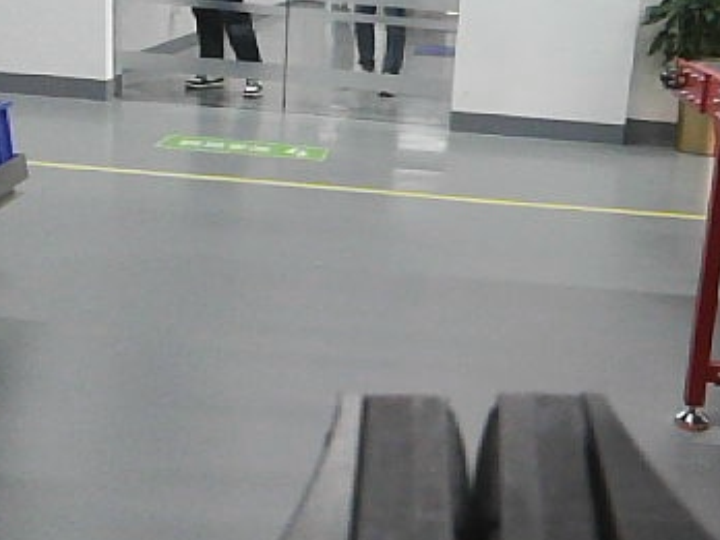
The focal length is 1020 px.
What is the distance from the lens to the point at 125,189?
12.379ft

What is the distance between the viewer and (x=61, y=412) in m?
2.140

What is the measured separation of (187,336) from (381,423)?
8.042 feet

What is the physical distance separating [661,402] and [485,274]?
0.883 metres

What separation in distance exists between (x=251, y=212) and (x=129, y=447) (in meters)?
1.645

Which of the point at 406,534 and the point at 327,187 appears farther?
the point at 327,187

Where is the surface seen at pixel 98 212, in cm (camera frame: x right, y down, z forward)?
(-85.7, -19.6, 348.0)

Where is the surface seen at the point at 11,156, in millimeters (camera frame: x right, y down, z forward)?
(-862, -289, 2642)

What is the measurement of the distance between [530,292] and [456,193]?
1107mm

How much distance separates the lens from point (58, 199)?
11.769 ft

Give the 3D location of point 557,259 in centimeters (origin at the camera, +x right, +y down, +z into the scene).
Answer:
(63.5, -3.0, 322.4)

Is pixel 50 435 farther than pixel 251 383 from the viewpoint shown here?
No

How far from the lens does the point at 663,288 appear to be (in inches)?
118.86

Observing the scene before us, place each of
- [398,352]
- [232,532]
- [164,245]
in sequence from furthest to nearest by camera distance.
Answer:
[164,245] → [398,352] → [232,532]

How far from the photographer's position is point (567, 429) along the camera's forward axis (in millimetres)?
105

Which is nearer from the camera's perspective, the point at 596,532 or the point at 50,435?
the point at 596,532

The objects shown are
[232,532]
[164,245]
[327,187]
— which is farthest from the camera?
[327,187]

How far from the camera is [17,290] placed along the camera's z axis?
2.762 m

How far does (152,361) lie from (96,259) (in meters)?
0.728

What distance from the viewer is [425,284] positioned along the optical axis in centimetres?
296.0

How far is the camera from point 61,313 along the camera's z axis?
2624 millimetres

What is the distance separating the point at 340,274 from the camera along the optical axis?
3.000 metres

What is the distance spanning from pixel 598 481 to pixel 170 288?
9.129 feet
